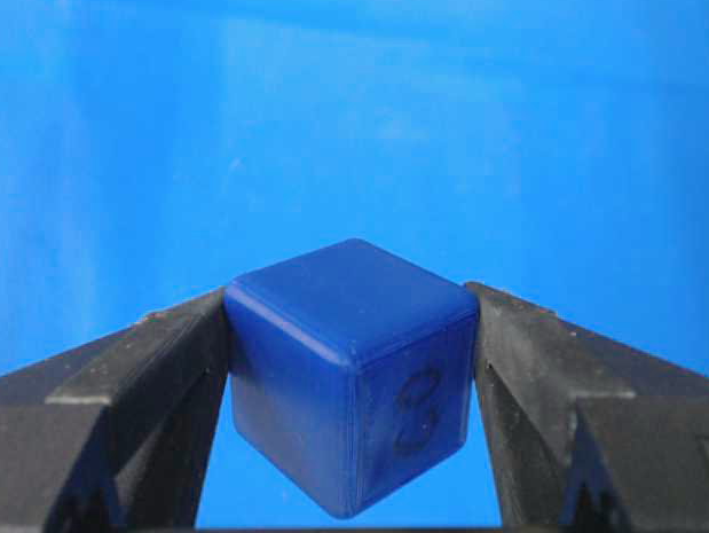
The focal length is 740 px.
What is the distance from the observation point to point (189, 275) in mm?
384

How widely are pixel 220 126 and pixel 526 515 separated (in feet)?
1.108

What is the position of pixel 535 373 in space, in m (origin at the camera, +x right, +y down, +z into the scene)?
(0.025, 0.015, 0.104)

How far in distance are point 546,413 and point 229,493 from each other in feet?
0.920

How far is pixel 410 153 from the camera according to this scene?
431 mm

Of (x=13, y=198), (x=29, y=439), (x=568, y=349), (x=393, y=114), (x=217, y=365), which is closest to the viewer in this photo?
(x=29, y=439)

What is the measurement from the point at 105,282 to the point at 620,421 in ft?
1.084

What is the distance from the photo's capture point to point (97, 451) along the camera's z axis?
8.8 cm

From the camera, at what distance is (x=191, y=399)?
0.131 m

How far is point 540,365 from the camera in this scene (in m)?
0.103

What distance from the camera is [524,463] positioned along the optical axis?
0.121m

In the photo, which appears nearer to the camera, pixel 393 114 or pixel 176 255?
pixel 176 255

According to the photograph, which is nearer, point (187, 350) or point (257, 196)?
point (187, 350)

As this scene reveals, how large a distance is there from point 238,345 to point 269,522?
0.240 meters

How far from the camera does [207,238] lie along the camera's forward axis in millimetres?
392

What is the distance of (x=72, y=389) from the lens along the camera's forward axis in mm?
93

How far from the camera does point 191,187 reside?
40.1 centimetres

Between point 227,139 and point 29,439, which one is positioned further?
point 227,139

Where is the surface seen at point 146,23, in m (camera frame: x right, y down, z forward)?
(-0.120, -0.139, 0.430)

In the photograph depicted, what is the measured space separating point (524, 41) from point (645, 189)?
4.68 inches

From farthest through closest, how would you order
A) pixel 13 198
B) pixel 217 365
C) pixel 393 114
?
1. pixel 393 114
2. pixel 13 198
3. pixel 217 365

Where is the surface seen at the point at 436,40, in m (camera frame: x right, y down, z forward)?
(0.051, -0.138, 0.460)
